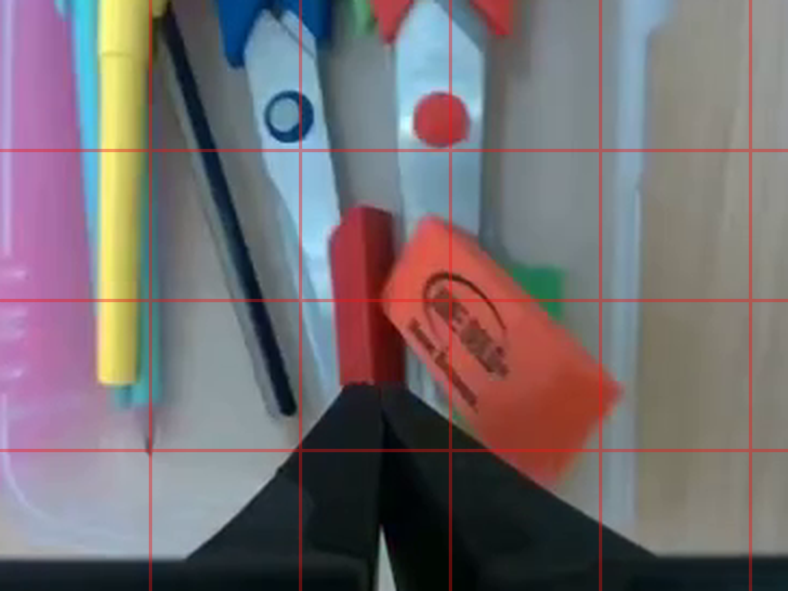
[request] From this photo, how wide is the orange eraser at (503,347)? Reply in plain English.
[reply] Approximately 21mm.
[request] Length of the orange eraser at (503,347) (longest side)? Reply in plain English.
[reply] About 45mm.
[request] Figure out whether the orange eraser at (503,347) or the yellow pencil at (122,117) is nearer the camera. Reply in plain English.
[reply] The orange eraser, I think.
